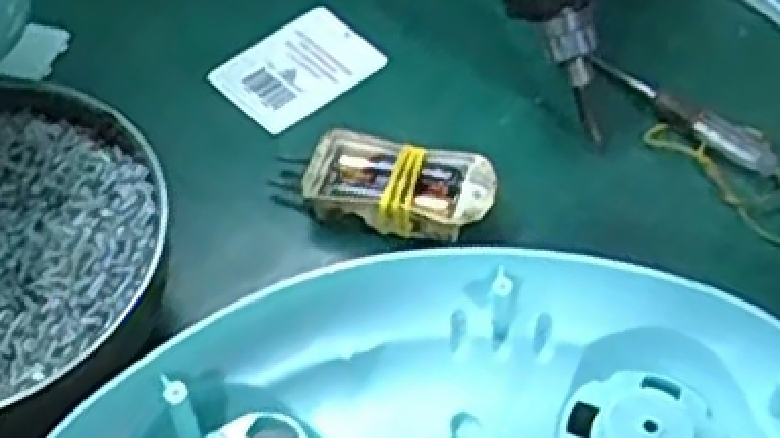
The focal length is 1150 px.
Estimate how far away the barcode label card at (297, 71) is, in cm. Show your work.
Opposite edges: (237, 109), (358, 33)
True size ≈ 6.6 cm
Apparent size = √((358 − 237)² + (109 − 33)²) = 143 px
Depth = focal length × true size / apparent size = 1150 × 6.6 / 143 = 53.1 cm
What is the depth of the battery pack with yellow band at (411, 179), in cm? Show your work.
Opposite edges: (302, 172), (493, 206)
True size ≈ 8.0 cm
Apparent size = √((493 − 302)² + (206 − 172)²) = 194 px
Depth = focal length × true size / apparent size = 1150 × 8.0 / 194 = 47.4 cm
